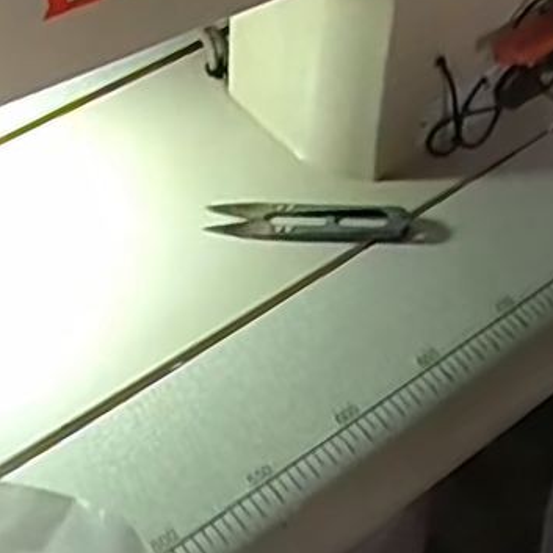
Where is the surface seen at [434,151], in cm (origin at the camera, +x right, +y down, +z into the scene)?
(8.7, -6.9, 56.9)

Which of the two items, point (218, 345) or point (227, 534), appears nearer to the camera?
point (227, 534)

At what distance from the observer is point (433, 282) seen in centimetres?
51.5

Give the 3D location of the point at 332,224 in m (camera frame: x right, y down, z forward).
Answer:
(0.029, -0.027, 0.528)

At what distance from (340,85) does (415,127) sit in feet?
0.194

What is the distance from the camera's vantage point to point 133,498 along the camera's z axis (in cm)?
42.9

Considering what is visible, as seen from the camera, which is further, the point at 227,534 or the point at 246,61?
the point at 246,61

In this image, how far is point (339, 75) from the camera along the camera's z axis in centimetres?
51.1

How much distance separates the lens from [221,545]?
41.8 cm

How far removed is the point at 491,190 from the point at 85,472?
0.870ft

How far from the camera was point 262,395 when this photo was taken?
18.31 inches

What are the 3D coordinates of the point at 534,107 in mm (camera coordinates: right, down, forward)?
(145, -95, 585)

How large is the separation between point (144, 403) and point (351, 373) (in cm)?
9.8

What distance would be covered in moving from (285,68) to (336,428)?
0.199 meters

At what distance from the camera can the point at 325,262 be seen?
52.2 centimetres

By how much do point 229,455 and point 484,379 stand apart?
130mm

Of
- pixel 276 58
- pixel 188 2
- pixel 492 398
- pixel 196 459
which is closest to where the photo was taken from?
pixel 188 2

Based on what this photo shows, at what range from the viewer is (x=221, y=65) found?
1.970 feet

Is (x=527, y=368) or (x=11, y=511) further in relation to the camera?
(x=527, y=368)

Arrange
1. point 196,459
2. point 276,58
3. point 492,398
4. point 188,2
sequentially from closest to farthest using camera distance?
point 188,2
point 196,459
point 492,398
point 276,58

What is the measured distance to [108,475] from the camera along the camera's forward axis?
43.5 cm

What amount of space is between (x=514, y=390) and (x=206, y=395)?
0.506 feet

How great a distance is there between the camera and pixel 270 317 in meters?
0.491
